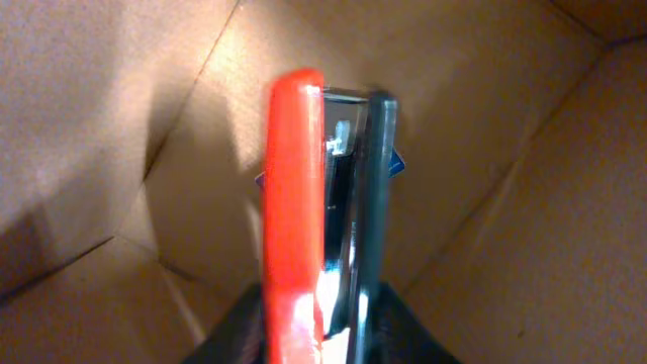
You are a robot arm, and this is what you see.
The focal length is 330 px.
The surface at (x=123, y=66) from the surface at (x=337, y=259), distance? Measure in cm. Number only.
7.7

farther from camera: the surface at (x=133, y=308) than the surface at (x=123, y=66)? (yes/no)
yes

How far off is the surface at (x=337, y=259) from whoever took this picture? Measure in cm. Number only.
8.4

What depth would a depth sensor at the camera report for the surface at (x=557, y=212)? Measure in cm. Number only.
10.6

Could you figure out which of the surface at (x=62, y=162) and the surface at (x=396, y=228) is farther away?
surface at (x=396, y=228)

